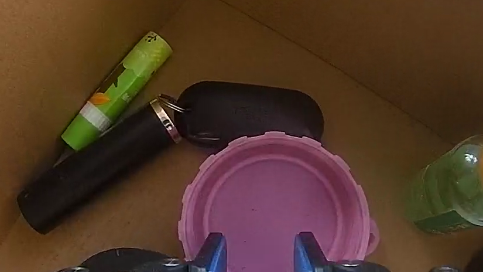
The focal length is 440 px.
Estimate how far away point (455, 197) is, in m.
0.141
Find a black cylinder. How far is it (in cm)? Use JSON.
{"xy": [101, 169], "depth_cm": 17.4}
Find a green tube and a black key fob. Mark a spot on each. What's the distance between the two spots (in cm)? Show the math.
Green tube: pixel (119, 90), depth ~ 18.6 cm
Black key fob: pixel (253, 108), depth ~ 18.4 cm
Gap across the image ~ 6.0 cm
Depth gap = 18.6 - 18.4 = 0.2 cm
Total distance = sqrt(gap across the image**2 + depth gap**2) = sqrt(6.0**2 + 0.2**2) = 6.0 cm
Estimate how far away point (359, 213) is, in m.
0.162
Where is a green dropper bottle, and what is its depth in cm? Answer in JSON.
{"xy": [470, 190], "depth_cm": 13.3}
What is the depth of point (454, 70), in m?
0.144
